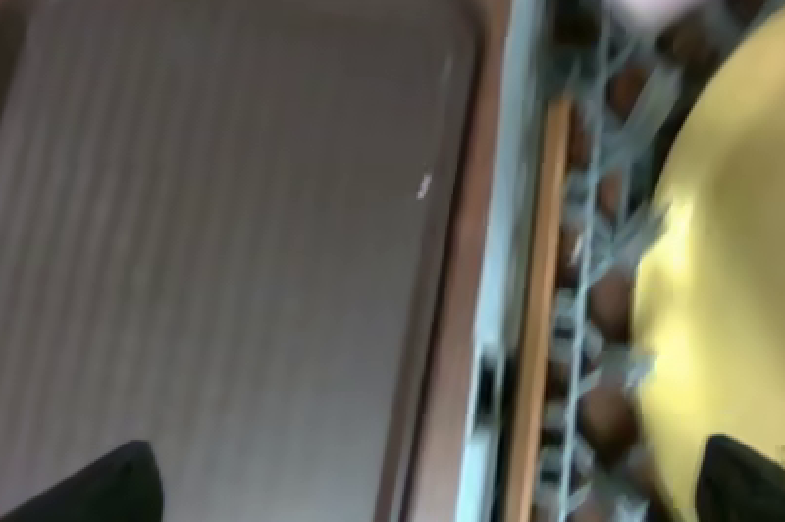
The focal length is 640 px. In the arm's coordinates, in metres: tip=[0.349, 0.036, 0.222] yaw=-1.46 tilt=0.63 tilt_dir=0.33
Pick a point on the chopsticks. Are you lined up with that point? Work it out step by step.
Chopsticks: at (544, 307)
Where the gripper would land if lowered vertically: (476, 431)
Gap right in the picture: about 0.027 m
Gap up in the picture: about 0.052 m
Picture right, in the arm's axes = (cos(yaw), sin(yaw)) = (cos(-1.46), sin(-1.46)) = (0.111, -0.994)
Picture up, in the arm's axes = (-sin(yaw), cos(yaw)) = (0.994, 0.111)
Move = gap right * picture right + gap up * picture up = 0.027 * (0.111, -0.994) + 0.052 * (0.994, 0.111) = (0.055, -0.021) m
New position = tip + move = (0.349, 0.036) + (0.055, -0.021) = (0.404, 0.015) m
Distance to move = sqrt(0.055^2 + (-0.021)^2) = 0.059 m
Lined up (within 0.02 m)? 0.059 >= 0.02, so no
